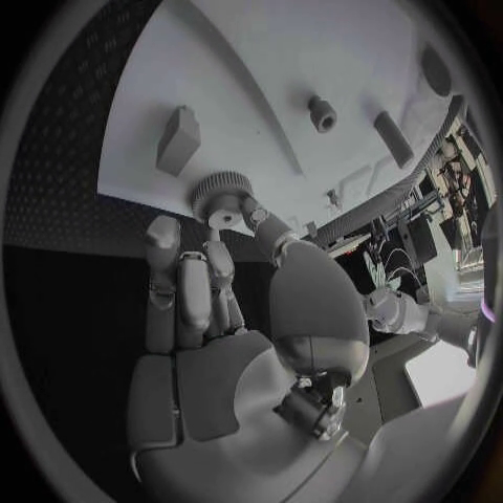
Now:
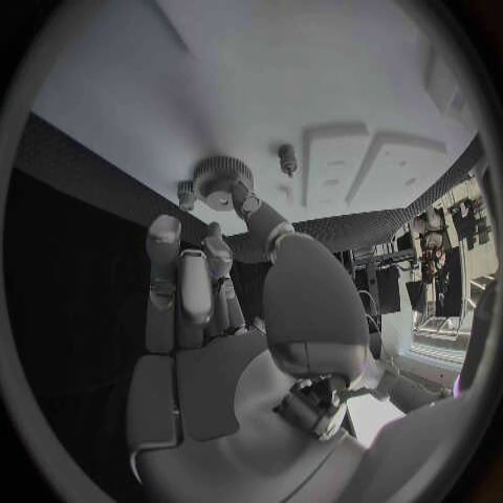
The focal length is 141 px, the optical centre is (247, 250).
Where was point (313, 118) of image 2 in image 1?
[344, 175]
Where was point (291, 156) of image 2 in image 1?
[335, 195]
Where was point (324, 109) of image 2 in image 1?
[349, 170]
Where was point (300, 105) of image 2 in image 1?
[339, 174]
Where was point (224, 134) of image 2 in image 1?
[303, 197]
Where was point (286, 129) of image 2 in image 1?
[332, 184]
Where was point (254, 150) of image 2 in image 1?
[315, 198]
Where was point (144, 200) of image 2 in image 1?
[236, 244]
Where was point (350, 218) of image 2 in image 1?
[371, 200]
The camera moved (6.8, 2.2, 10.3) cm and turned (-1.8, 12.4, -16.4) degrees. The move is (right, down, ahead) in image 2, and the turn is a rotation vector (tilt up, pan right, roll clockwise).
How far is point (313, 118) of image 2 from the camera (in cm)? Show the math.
In image 1: (344, 175)
Lens distortion: too large to triangulate
Depth ~ 7.6 cm
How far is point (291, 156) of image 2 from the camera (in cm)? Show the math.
In image 1: (335, 195)
Lens distortion: too large to triangulate
Depth ~ 9.9 cm
